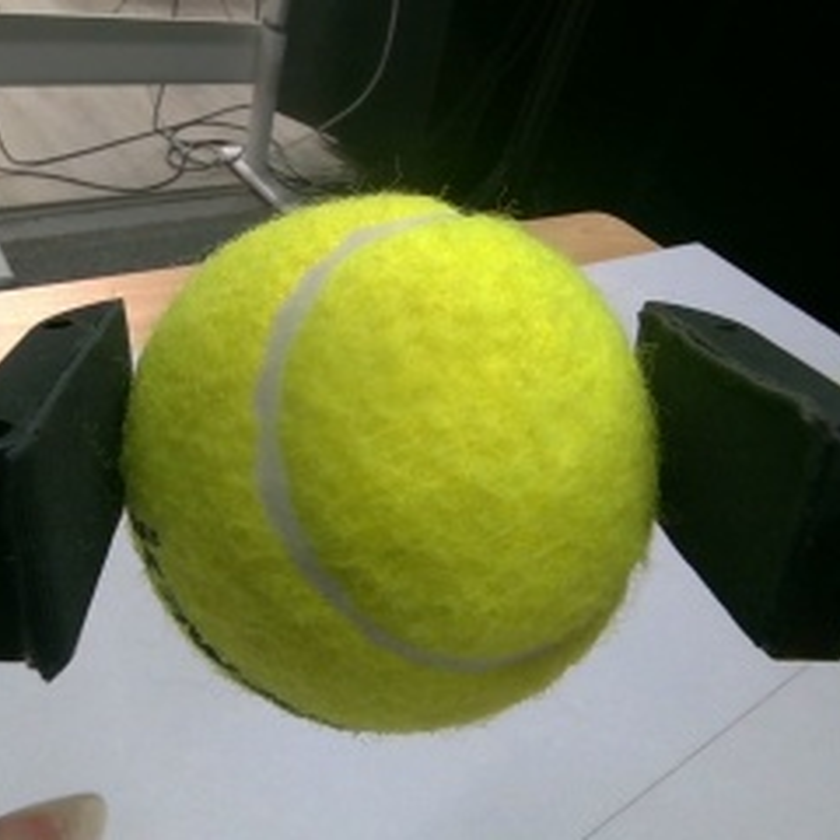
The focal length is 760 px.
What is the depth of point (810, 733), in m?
0.31
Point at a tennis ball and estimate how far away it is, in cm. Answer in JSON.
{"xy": [390, 453], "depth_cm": 7.8}
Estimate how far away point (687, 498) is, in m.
0.10
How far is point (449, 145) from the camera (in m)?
1.90
